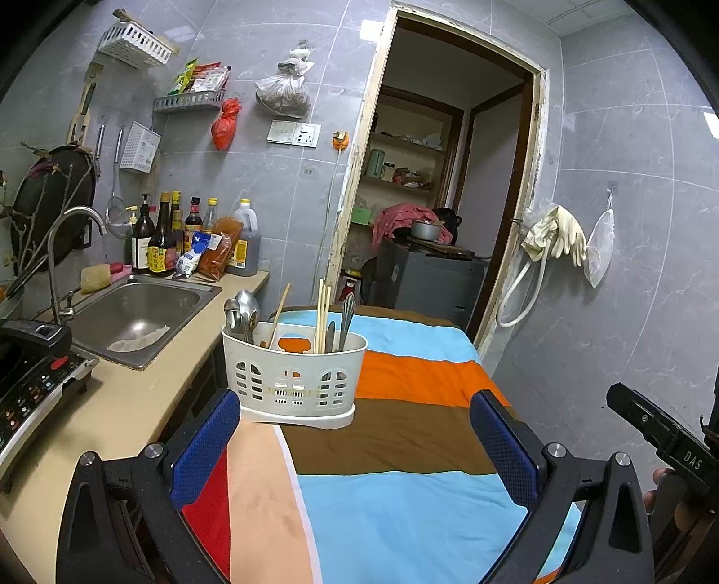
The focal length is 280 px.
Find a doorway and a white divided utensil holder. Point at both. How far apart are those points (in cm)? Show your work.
Doorway: at (423, 152), depth ≈ 199.1 cm
White divided utensil holder: at (308, 388), depth ≈ 33.0 cm
Gap across the image ≈ 156.7 cm
Depth gap = 199.1 − 33.0 = 166.1 cm
Total distance = √(gap across the image² + depth gap²) = √(156.7² + 166.1²) = 228.4 cm
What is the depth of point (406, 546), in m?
0.20
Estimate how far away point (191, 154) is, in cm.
74.7
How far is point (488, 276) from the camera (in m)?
1.15
